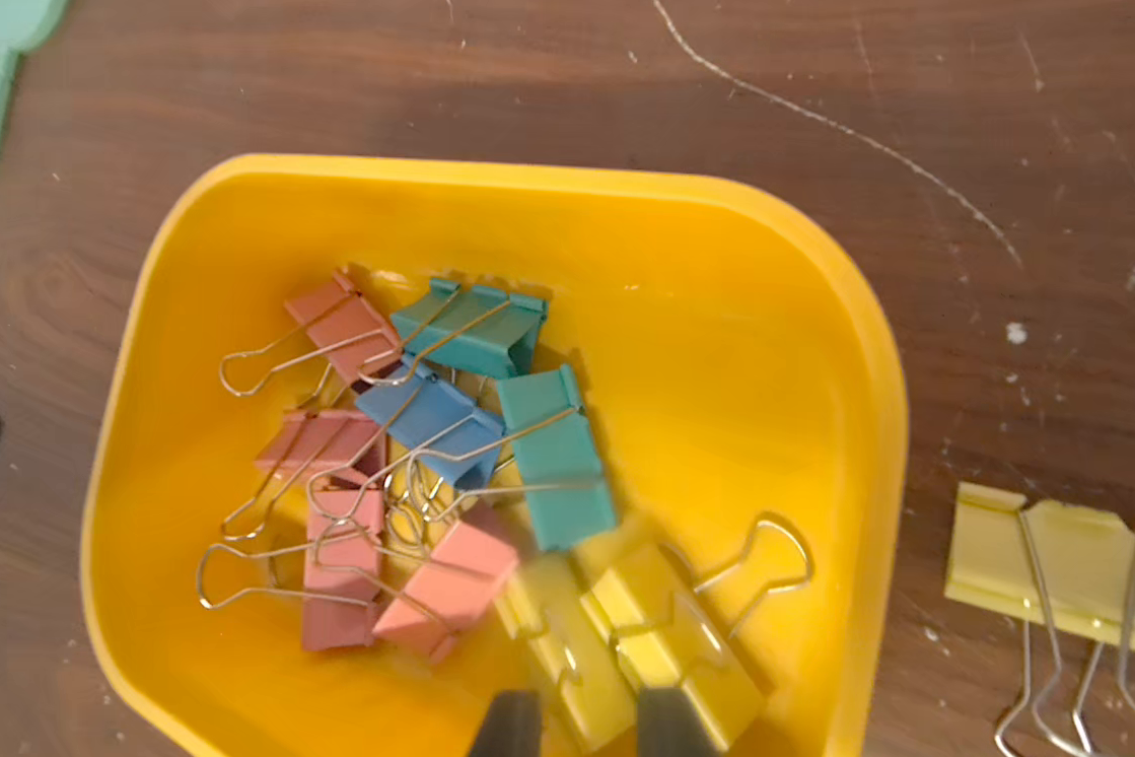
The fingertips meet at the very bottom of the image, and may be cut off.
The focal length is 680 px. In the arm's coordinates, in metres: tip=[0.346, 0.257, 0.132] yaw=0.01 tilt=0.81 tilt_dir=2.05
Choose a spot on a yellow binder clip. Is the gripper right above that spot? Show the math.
Yellow binder clip: pixel (565, 668)
Spot straight below the gripper: (726, 630)
Offset right in the image ≈ -0.045 m
Offset up in the image ≈ -0.012 m
Image right, in the arm's axes = (cos(yaw), sin(yaw)) = (cos(0.01), sin(0.01)) = (1.000, 0.010)
Image up, in the arm's axes = (-sin(yaw), cos(yaw)) = (-0.010, 1.000)
Move = offset right × image right + offset up × image up = -0.045 × (1.000, 0.010) + (-0.012) × (-0.010, 1.000) = (-0.045, -0.012) m
New position = tip + move = (0.346, 0.257) + (-0.045, -0.012) = (0.301, 0.245) m
Distance to move = √((-0.045)² + (-0.012)²) = 0.047 m
Lined up (within 0.02 m)? 0.047 ≥ 0.02, so no
